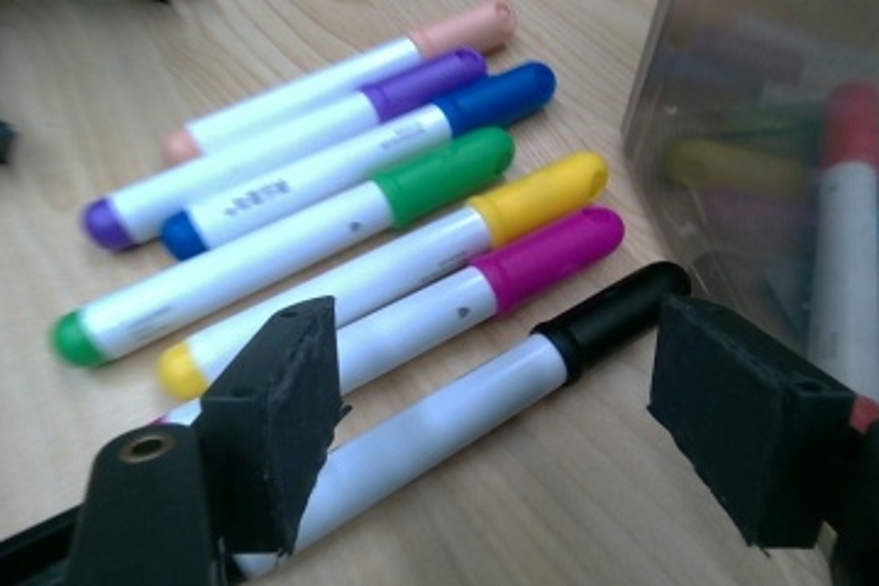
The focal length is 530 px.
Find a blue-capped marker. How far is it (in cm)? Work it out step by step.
Location: (506, 96)
Edge pixels: (165, 239), (553, 77)
Size in the image = sqrt((553 - 165)**2 + (239 - 77)**2) = 420 px
True size ~ 13.3 cm
Depth = focal length * true size / size in the image = 530 * 13.3 / 420 = 16.8 cm
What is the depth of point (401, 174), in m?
0.15
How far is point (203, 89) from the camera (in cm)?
18.8
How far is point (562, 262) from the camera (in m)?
0.14
